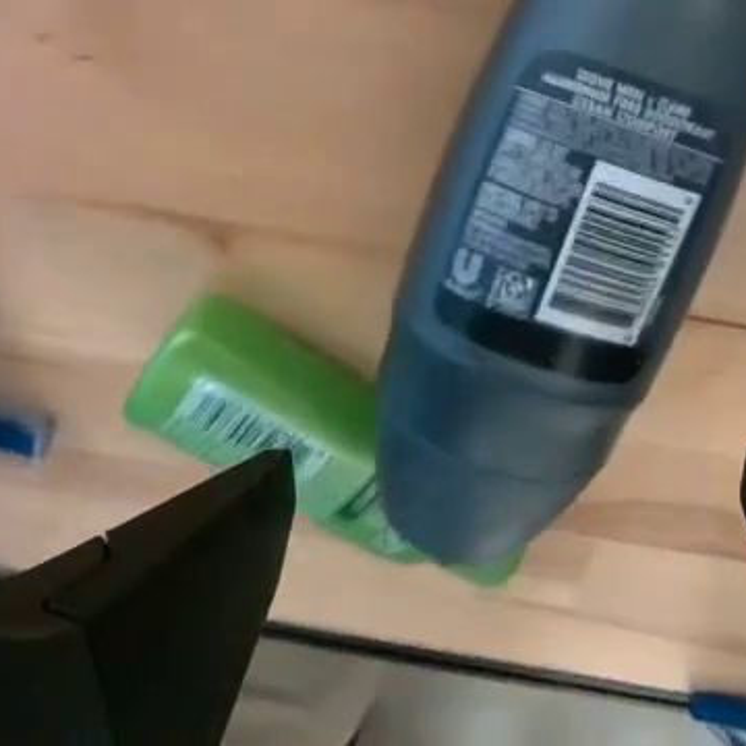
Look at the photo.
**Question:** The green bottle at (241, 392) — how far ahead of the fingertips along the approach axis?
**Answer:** Still 3.3 cm.

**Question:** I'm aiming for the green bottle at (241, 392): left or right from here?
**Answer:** Left.

